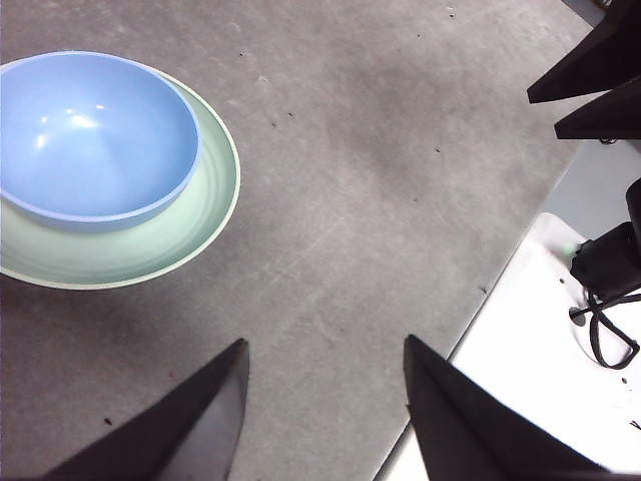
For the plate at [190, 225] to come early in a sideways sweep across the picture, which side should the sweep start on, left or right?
left
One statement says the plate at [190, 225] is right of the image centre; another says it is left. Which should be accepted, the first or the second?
the second
